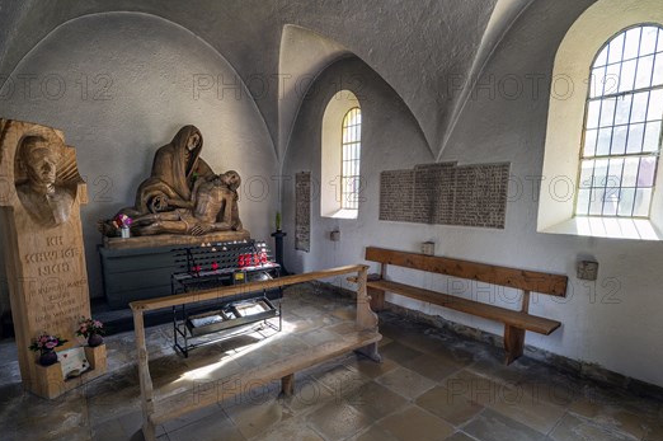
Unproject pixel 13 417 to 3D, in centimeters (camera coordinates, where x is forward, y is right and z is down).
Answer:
(230, -249, 154)

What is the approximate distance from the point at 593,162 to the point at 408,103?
6.92 feet

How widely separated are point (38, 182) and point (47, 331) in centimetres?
134

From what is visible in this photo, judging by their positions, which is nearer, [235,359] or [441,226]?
[235,359]

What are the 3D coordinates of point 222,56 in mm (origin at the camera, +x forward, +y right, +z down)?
(5790, -2067, -3092)

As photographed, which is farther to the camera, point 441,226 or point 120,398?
point 441,226

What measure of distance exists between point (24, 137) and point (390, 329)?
4.44 metres

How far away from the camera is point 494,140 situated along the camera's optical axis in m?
3.69

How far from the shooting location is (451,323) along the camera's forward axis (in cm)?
417

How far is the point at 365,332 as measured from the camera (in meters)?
3.26

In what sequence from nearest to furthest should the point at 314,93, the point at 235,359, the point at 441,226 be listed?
the point at 235,359 < the point at 441,226 < the point at 314,93

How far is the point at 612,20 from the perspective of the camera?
3.10 metres

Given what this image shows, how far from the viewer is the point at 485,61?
3.70 metres

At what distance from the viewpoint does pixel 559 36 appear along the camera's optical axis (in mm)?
3216

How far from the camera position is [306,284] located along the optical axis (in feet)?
20.6

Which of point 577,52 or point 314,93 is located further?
point 314,93

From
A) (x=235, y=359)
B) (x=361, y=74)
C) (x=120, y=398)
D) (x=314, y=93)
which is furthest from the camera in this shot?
(x=314, y=93)

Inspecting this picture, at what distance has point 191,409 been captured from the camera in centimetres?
204

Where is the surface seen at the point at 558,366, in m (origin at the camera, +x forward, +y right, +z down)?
(3.34, 2.35, 1.53)

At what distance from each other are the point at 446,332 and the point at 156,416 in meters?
3.45

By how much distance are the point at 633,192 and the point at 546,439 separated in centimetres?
246

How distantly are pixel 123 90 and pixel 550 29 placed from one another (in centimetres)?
585

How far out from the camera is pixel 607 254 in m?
3.02
